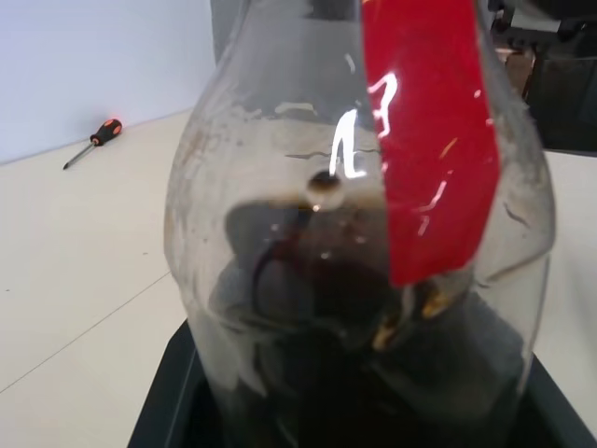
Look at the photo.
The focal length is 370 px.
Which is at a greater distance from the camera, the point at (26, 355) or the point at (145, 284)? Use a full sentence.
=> In terms of distance to the camera, between the point at (26, 355) and the point at (145, 284) the larger belongs to the point at (145, 284).
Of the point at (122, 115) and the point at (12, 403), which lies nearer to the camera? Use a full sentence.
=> Looking at the point at (122, 115) and the point at (12, 403), the camera sits closer to the point at (12, 403).
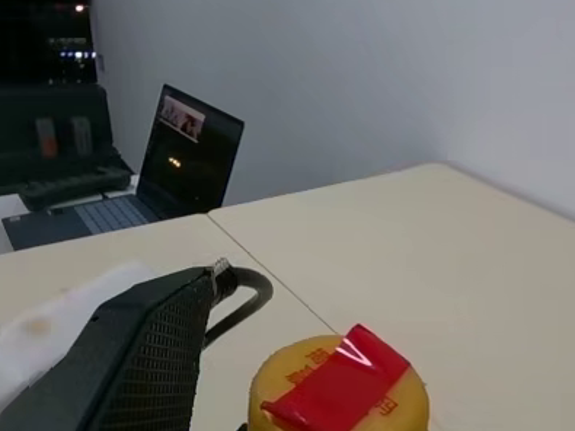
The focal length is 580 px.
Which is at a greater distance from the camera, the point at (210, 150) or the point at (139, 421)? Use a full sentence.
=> In terms of distance to the camera, between the point at (210, 150) and the point at (139, 421) the larger belongs to the point at (210, 150).
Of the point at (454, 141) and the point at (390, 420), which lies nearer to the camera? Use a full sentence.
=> Looking at the point at (454, 141) and the point at (390, 420), the camera sits closer to the point at (390, 420).
